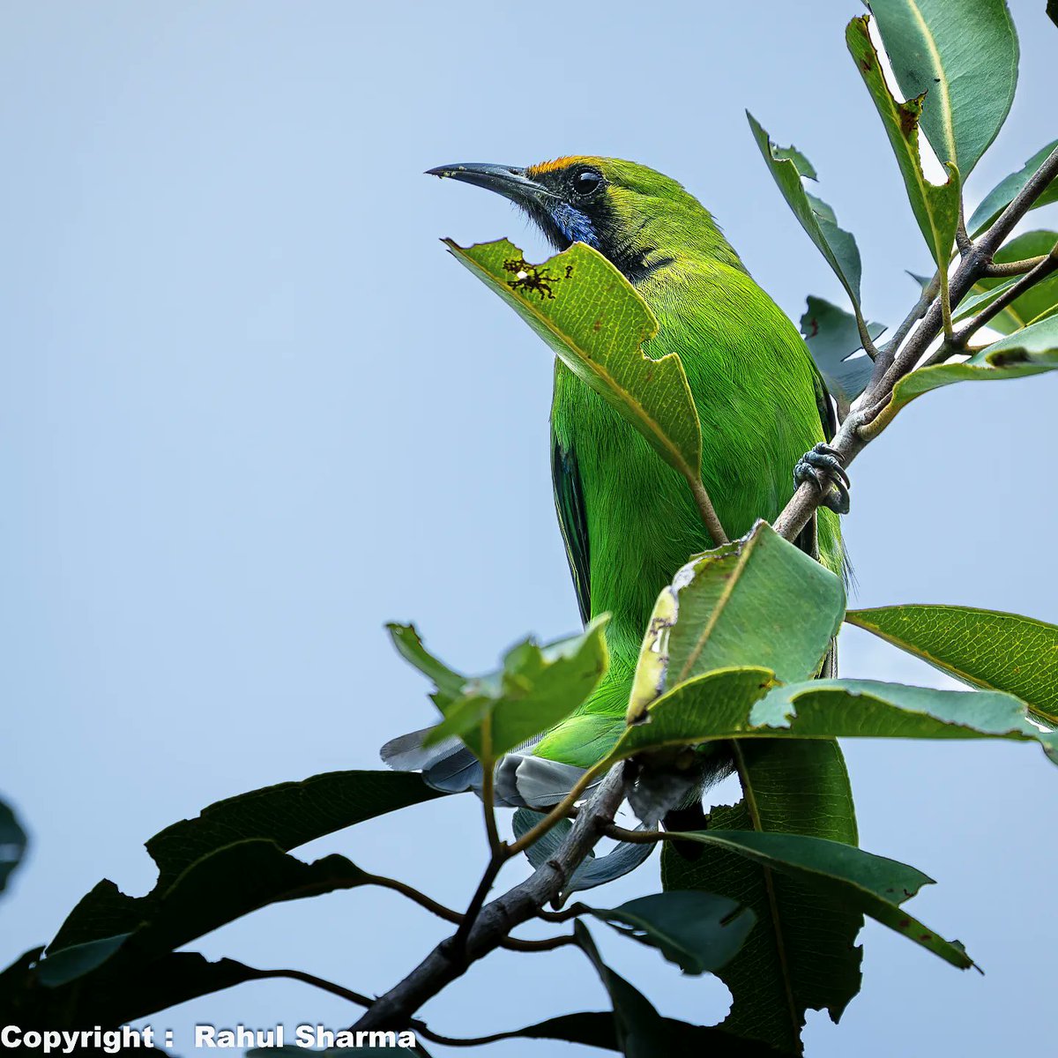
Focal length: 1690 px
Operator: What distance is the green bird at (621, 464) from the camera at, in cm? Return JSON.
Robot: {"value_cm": 24.3}
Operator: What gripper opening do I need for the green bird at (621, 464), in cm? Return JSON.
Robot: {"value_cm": 4.3}
